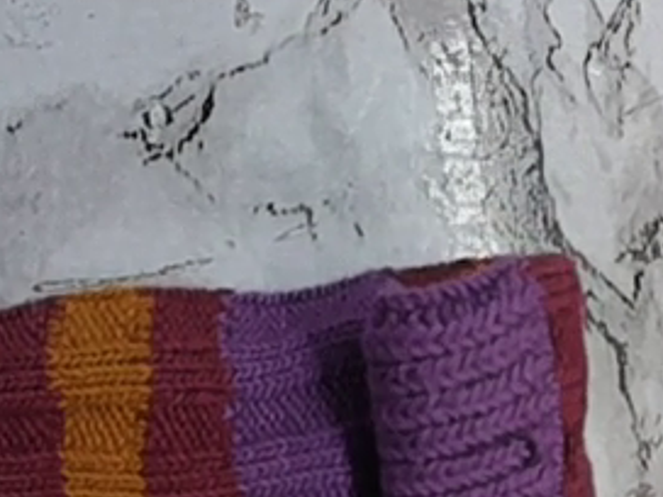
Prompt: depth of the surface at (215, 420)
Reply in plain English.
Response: In camera coordinates, the surface at (215, 420) has a depth of 91 millimetres.

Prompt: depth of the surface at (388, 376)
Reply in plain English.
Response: The camera sees the surface at (388, 376) at a depth of 83 millimetres.

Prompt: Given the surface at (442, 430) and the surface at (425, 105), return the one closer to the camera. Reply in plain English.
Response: Between the surface at (442, 430) and the surface at (425, 105), the lens is nearest to the surface at (442, 430).

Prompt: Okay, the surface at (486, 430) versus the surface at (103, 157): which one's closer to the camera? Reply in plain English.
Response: Comparing the surface at (486, 430) and the surface at (103, 157), the smaller distance from the camera belongs to the surface at (486, 430).

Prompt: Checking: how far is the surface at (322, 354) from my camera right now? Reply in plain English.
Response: Measured from the camera, the surface at (322, 354) is 94 millimetres away.

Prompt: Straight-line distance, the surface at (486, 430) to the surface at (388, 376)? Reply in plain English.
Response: The surface at (388, 376) lies at a distance from the surface at (486, 430) of about 11 millimetres.

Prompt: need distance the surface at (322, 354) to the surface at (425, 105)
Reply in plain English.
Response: distance from the surface at (322, 354) to the surface at (425, 105) is roughly 41 millimetres

